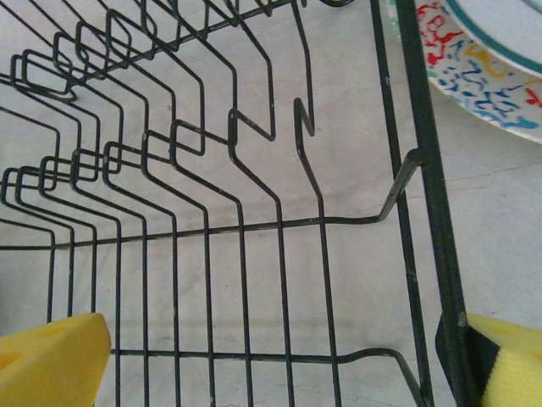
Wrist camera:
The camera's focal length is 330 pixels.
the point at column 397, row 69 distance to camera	207 millimeters
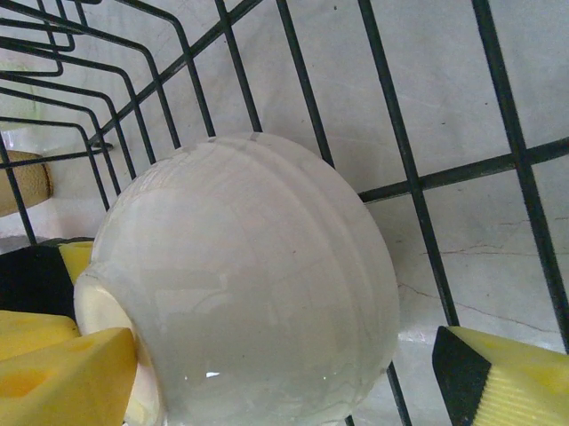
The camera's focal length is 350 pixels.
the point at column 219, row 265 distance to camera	86 millimeters
